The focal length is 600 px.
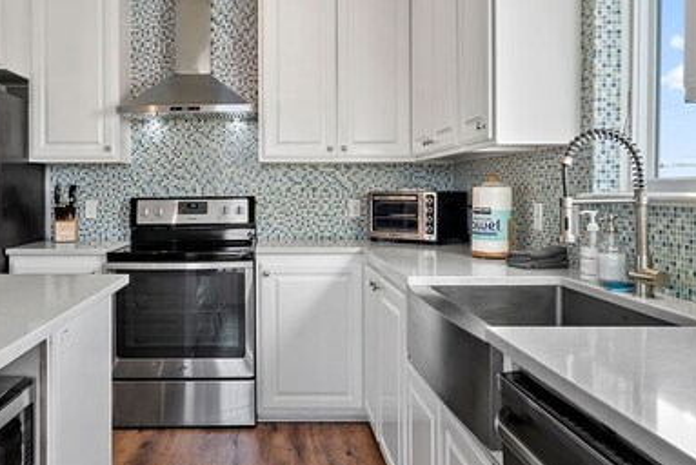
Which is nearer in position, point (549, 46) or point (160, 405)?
point (549, 46)

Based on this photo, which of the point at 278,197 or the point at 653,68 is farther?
the point at 278,197

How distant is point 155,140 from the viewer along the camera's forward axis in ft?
10.9

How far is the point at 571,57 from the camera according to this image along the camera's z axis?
6.95 feet

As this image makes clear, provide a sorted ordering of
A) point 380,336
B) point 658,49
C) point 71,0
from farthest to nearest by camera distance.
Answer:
point 71,0, point 380,336, point 658,49

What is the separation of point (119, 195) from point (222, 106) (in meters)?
0.86

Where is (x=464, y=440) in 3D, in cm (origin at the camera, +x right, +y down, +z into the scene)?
(26, 47, 146)

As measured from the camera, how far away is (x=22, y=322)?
45.0 inches

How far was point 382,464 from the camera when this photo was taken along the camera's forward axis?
262 centimetres

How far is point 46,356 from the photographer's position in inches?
50.5

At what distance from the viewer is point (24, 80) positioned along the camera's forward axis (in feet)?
9.85

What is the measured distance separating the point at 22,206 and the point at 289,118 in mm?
1471

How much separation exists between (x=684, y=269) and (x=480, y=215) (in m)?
0.87

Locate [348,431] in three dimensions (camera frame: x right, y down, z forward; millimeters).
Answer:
(-14, 940, 2951)

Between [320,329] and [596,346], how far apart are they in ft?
6.39

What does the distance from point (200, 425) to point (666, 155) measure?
2224mm

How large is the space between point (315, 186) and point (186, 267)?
0.95 meters

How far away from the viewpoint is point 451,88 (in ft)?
8.22

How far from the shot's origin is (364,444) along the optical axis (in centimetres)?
281

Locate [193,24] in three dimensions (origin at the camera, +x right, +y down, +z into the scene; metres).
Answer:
(-0.84, -1.13, 3.13)

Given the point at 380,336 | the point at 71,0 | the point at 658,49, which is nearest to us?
the point at 658,49

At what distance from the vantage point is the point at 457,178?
351cm

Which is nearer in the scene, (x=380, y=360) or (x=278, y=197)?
(x=380, y=360)
